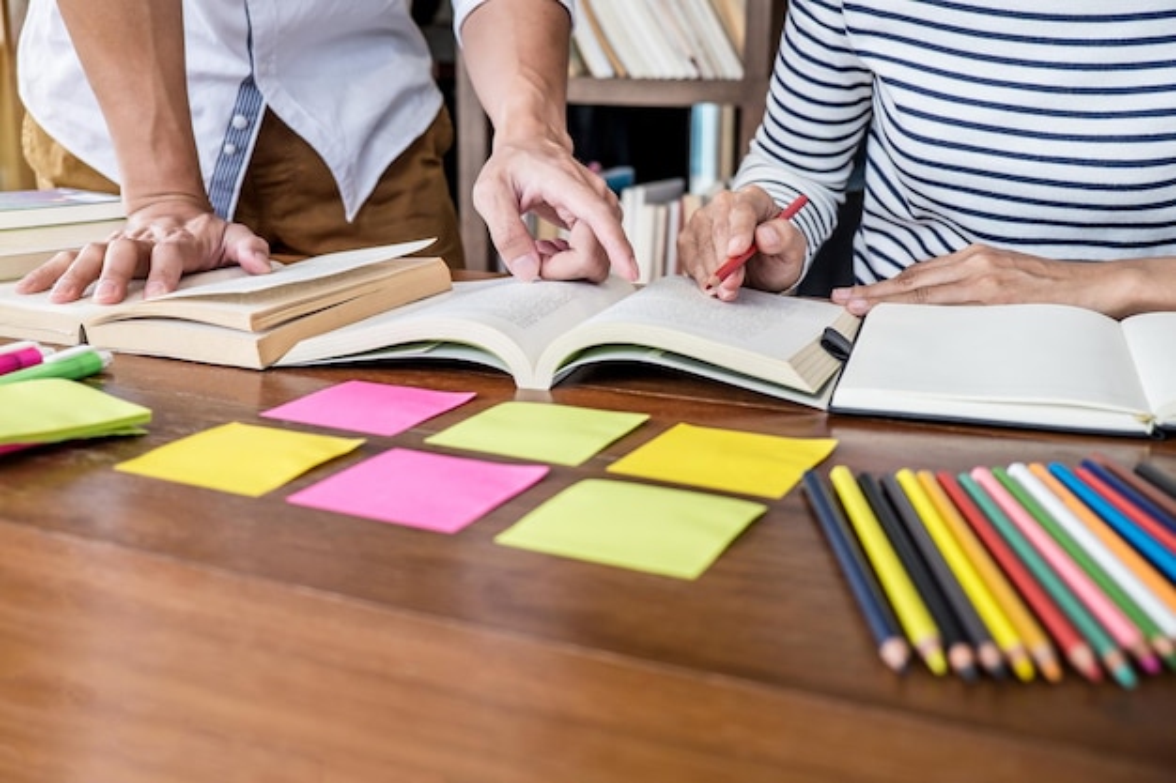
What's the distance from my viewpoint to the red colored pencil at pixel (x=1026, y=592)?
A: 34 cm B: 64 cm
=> B: 64 cm
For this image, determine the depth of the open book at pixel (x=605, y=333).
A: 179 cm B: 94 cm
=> B: 94 cm
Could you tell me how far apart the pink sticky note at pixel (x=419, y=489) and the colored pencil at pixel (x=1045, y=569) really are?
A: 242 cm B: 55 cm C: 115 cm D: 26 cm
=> D: 26 cm
